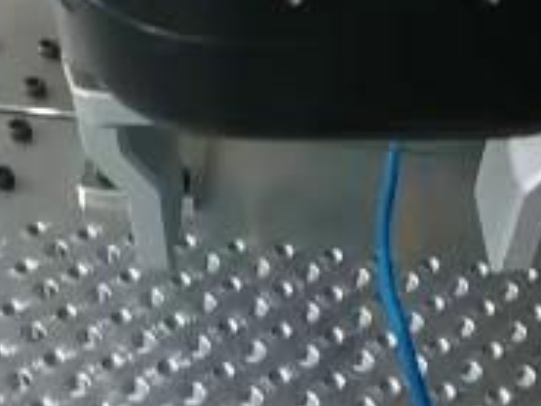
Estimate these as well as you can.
Taking 700 millimetres as the threshold, is the surface at column 106, row 185 beyond it from the camera?
no
What's the range from the camera to the surface at column 440, row 392 in mm?
321
Range to the surface at column 282, row 384 in mm?
316
The surface at column 30, row 249 to the surface at column 39, row 220, how far in mm?
16
Is distance camera to the surface at column 504, row 384 smaller than 800 millimetres?
yes
How far back from the lens is the surface at column 302, row 278 in mm?
349
how far is the surface at column 302, row 278 from the surface at column 504, row 384 in real life
(Unit: mm)
85
Depth reading at the surface at column 30, row 249 in mm?
347
